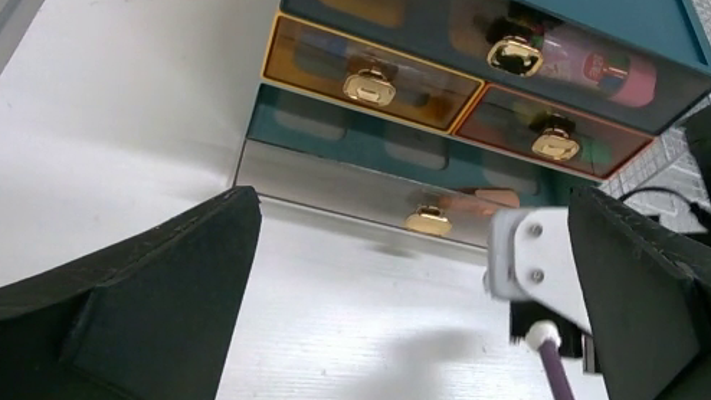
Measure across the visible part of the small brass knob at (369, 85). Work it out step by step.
Actual size ≈ 3.9 cm
Endpoints: (345, 79), (395, 92)
Size in pixels = √((395 − 345)² + (92 − 79)²) = 52 px
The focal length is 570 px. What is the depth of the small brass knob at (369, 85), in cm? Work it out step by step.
Distance from the camera = focal length × actual size ÷ size in pixels = 570 × 3.9 ÷ 52 = 42.8 cm
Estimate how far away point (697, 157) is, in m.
0.242
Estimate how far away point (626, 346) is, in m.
0.104
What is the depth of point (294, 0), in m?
0.374
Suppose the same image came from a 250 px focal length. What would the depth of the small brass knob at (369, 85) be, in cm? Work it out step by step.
Distance from the camera = focal length × actual size ÷ size in pixels = 250 × 3.9 ÷ 52 = 18.8 cm
